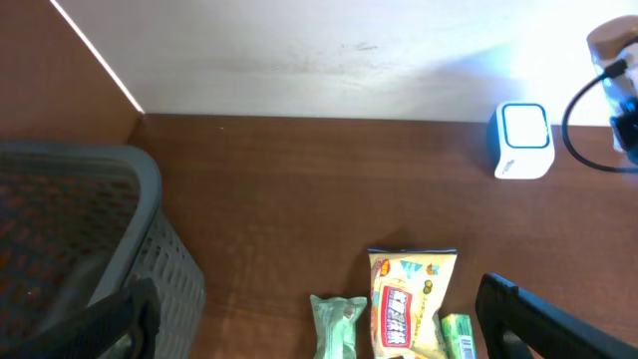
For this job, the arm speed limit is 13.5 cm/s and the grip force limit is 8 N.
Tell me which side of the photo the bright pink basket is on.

Left, but it's dark grey, not pink.

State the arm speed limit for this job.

13.5 cm/s

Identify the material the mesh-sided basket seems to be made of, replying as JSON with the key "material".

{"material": "plastic"}

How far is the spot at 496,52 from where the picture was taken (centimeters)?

55.2 cm

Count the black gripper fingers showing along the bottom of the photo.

There are two black gripper fingers.

